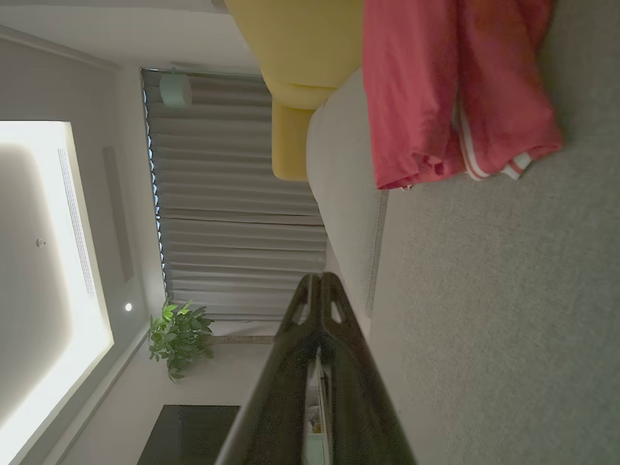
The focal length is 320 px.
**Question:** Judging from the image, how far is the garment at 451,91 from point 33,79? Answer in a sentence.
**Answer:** Point 33,79 lies at a distance from the garment at 451,91 of about 3100mm.

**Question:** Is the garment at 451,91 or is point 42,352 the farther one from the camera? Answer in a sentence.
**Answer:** Between the garment at 451,91 and point 42,352, the greater distance from the camera belongs to point 42,352.

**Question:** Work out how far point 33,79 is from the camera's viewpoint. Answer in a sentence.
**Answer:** From the viewpoint of this photo, point 33,79 is 2281mm away.

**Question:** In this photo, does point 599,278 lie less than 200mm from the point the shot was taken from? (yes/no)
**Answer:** Yes.

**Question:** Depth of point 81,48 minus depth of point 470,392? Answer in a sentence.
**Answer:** Measured from the camera, point 81,48 sits behind point 470,392 by 2268mm.

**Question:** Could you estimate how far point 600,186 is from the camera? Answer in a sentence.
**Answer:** Point 600,186 lies at roughly 118mm from the camera.

